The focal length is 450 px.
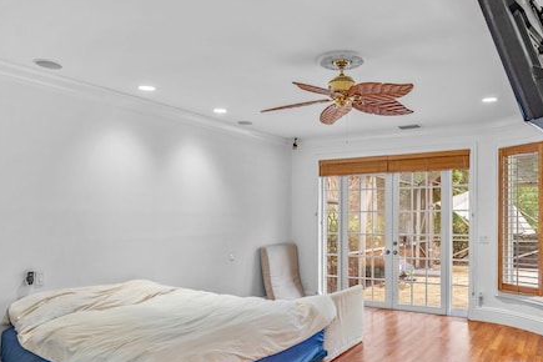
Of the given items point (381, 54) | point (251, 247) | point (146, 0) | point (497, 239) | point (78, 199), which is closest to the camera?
point (146, 0)

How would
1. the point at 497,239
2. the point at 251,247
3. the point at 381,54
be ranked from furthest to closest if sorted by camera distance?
1. the point at 251,247
2. the point at 497,239
3. the point at 381,54

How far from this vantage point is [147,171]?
4965 mm

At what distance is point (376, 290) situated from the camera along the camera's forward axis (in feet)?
21.1

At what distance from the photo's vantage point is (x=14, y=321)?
3.62 metres

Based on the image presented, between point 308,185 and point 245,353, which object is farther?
point 308,185

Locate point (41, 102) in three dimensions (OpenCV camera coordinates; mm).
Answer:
(-1943, -659, 4121)

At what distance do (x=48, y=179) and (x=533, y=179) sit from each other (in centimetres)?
501

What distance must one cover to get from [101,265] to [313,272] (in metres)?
3.35

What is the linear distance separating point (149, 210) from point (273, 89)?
1.90 metres

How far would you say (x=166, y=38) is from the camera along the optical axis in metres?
3.12

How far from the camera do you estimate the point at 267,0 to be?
2525 mm

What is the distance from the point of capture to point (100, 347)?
302 centimetres

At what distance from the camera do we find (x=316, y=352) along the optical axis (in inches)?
153

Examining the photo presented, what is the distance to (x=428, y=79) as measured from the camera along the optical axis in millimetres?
3813

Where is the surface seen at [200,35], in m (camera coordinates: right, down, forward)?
(-0.45, -0.95, 3.06)

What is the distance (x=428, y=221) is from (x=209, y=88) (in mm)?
3561

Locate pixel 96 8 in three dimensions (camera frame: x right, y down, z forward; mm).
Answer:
(-978, -977, 2726)

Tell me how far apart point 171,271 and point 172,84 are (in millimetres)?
2105

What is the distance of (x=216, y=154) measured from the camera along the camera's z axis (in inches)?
229

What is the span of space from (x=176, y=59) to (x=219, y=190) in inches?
99.0

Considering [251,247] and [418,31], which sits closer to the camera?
[418,31]
